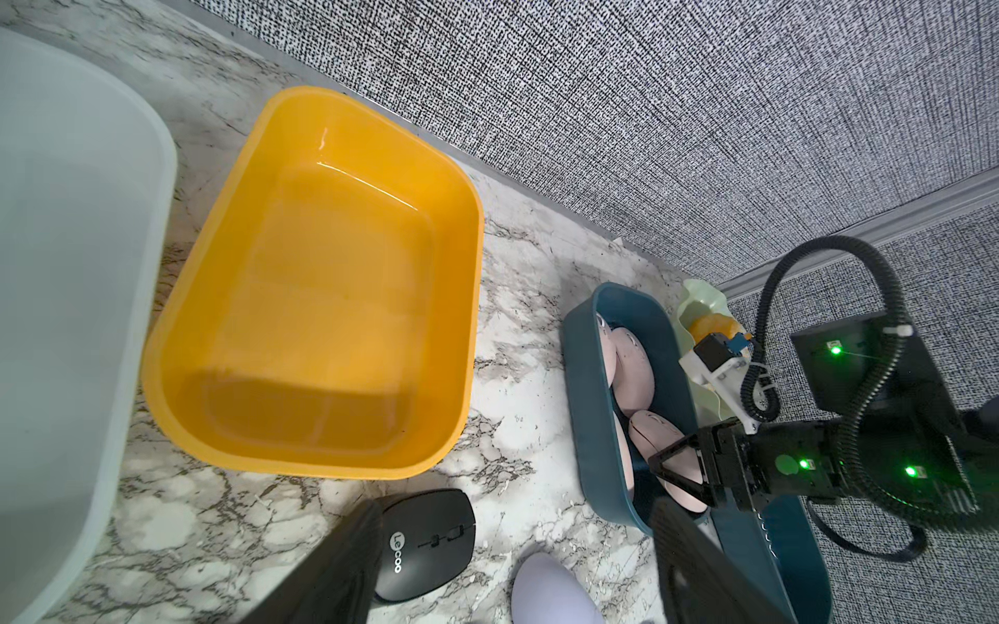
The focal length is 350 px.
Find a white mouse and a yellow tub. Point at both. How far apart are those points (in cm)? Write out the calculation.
White mouse: at (632, 384), depth ≈ 40.2 cm
Yellow tub: at (310, 347), depth ≈ 24.3 cm
Offset in the image plane ≈ 28.6 cm
Depth offset = 40.2 - 24.3 = 15.9 cm
Total distance = √(offset in the image plane² + depth offset²) = √(28.6² + 15.9²) = 32.7 cm
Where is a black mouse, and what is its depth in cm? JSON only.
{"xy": [428, 521], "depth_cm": 23.2}
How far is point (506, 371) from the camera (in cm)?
34.2
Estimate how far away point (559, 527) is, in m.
0.32
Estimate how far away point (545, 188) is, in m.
0.50
